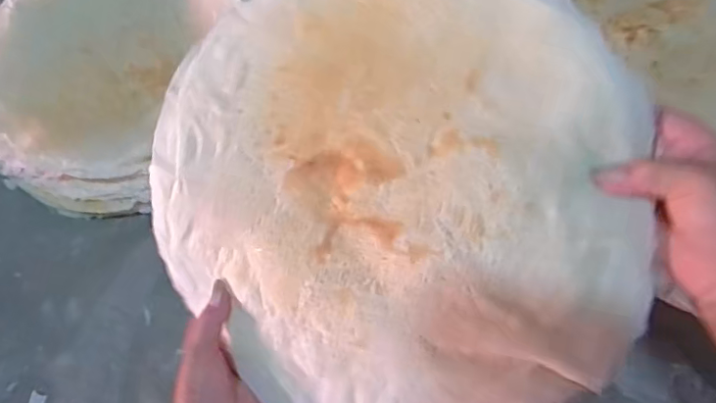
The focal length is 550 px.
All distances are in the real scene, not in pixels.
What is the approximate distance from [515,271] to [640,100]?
129mm

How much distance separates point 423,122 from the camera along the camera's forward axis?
0.387 metres

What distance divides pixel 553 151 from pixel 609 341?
11.8cm

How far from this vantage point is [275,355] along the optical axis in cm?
41.9

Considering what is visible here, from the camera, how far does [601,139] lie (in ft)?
1.200

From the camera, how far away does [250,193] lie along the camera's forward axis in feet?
1.385

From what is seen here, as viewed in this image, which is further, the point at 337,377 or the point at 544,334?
the point at 337,377

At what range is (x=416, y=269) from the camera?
1.248 ft

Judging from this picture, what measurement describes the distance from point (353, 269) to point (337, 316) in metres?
0.035

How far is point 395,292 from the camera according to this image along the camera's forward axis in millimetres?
386

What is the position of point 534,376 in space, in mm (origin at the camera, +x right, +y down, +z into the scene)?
(105, 106, 357)

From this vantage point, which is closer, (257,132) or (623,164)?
(623,164)

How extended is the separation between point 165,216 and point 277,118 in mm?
128

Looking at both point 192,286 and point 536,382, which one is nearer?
point 536,382

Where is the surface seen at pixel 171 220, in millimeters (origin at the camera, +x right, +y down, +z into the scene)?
(-155, 15, 445)

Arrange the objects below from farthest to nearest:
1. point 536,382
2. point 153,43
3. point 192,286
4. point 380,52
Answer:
point 153,43 → point 192,286 → point 380,52 → point 536,382

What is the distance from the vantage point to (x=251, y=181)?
42.3cm

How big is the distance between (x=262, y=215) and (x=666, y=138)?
0.273m

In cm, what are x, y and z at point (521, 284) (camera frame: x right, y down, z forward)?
(10.0, 5.2, 36.5)

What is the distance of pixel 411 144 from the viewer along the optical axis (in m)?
0.389

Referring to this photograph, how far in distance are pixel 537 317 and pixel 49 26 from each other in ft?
2.104

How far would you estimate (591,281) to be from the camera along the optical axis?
14.18 inches

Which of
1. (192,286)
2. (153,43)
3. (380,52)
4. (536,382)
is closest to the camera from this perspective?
(536,382)
